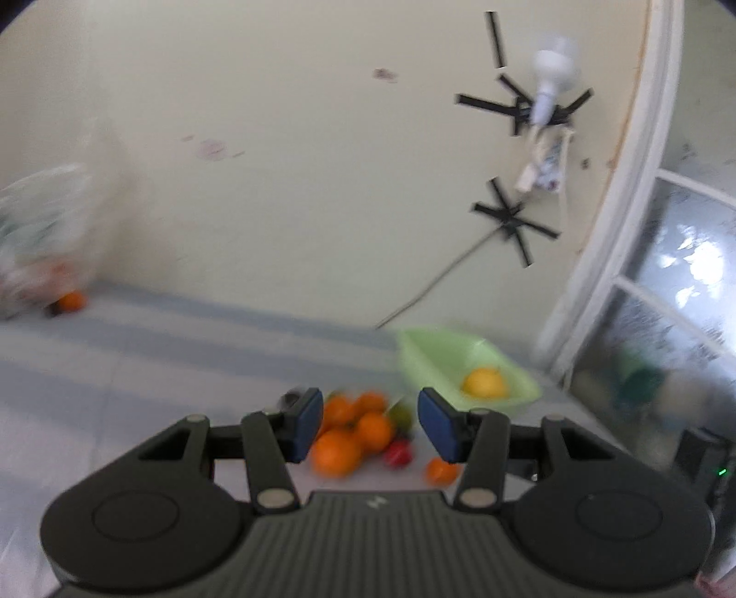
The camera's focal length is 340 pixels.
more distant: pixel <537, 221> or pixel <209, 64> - Pixel <537, 221>
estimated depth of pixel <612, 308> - 0.633 meters
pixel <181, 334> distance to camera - 0.368 meters
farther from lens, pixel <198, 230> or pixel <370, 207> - Pixel <370, 207>
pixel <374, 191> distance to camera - 0.478 meters
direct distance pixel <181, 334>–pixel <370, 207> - 0.315 meters
